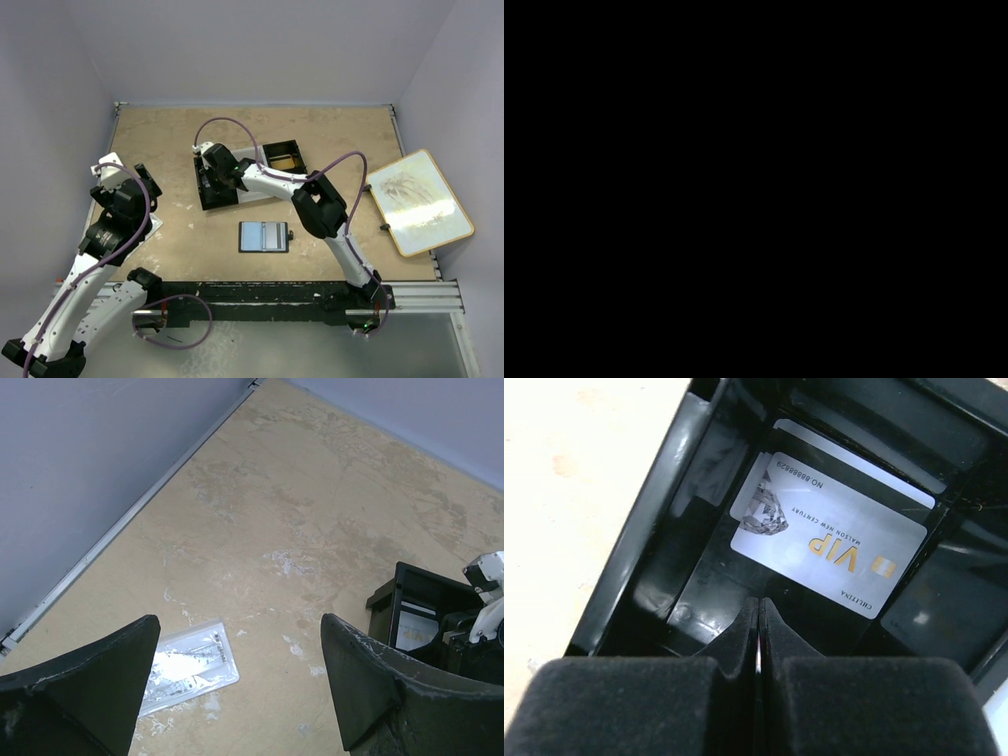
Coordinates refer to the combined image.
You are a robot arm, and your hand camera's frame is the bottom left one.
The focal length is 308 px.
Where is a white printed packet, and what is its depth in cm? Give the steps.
Pixel: (189, 665)
Opposite edges: (168, 636), (191, 698)
Span in pixels = √((191 - 168)² + (698 - 636)²) = 66 px
Actual span ≈ 7.8 cm
Distance from the camera = focal length × actual span / span in pixels = 308 × 7.8 / 66 = 36.4 cm
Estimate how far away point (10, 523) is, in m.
0.31
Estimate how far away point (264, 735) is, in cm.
34.9
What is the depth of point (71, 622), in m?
0.37
